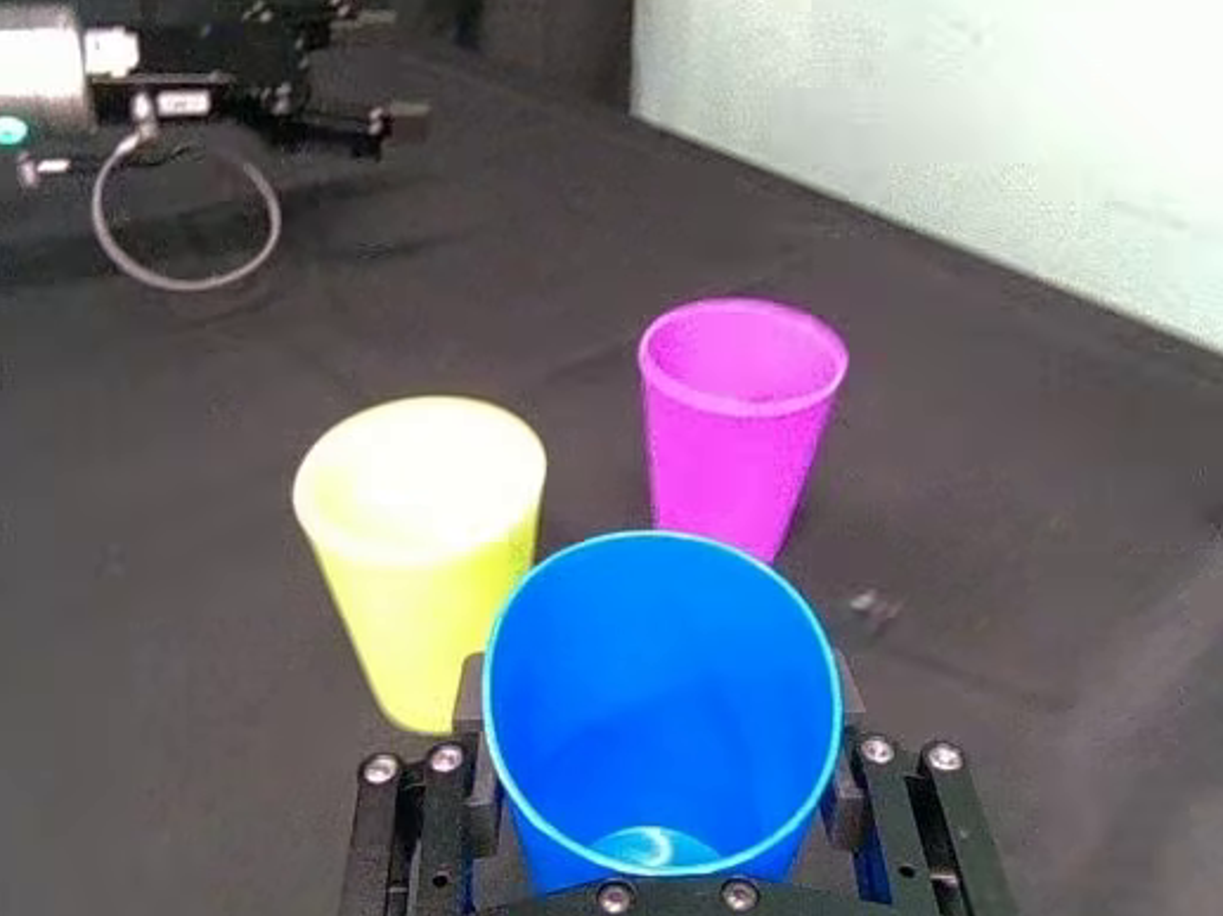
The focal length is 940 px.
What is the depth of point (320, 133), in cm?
43.2
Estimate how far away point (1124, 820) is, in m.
0.256
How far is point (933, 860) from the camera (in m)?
0.147
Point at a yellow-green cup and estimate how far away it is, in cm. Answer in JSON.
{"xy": [419, 493], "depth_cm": 25.7}
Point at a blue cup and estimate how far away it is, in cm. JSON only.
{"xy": [661, 675], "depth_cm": 18.8}
